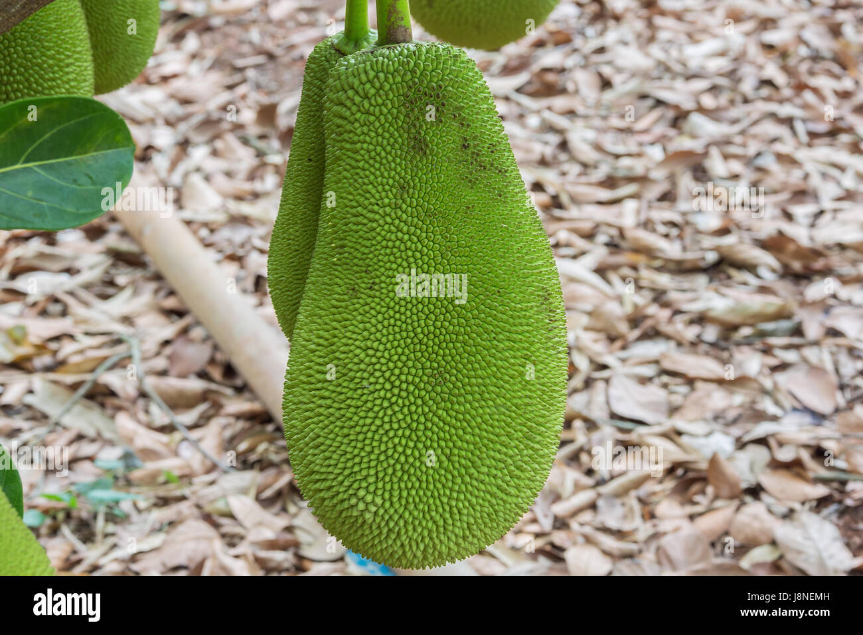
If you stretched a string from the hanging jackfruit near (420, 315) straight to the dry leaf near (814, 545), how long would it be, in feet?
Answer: 2.6
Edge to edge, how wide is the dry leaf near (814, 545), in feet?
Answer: 0.2
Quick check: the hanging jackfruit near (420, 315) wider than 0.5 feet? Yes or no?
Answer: yes
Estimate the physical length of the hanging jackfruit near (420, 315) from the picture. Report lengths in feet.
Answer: 1.3
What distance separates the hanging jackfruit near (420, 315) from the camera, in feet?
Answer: 3.4
